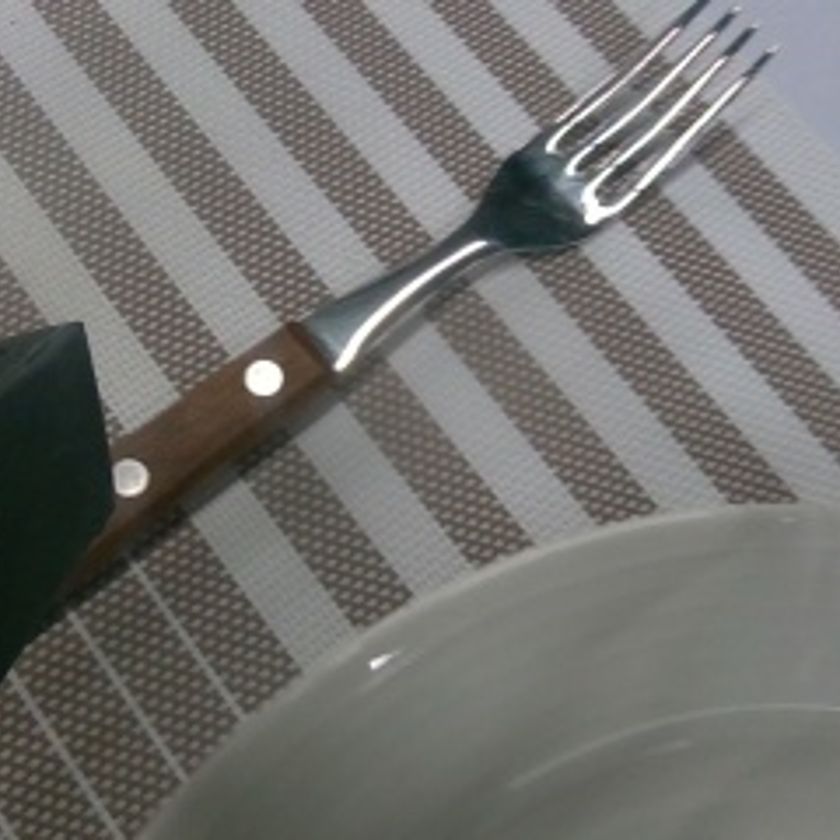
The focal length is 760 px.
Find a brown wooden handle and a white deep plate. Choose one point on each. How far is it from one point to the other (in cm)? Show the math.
Brown wooden handle: pixel (239, 407), depth ≈ 12.3 cm
White deep plate: pixel (701, 673), depth ≈ 10.3 cm
Gap across the image ≈ 7.7 cm
Depth gap = 12.3 − 10.3 = 2.0 cm
Total distance = √(gap across the image² + depth gap²) = √(7.7² + 2.0²) = 8.0 cm
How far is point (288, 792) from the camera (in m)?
0.090
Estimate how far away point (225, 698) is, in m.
0.125
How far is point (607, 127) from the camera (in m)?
0.158
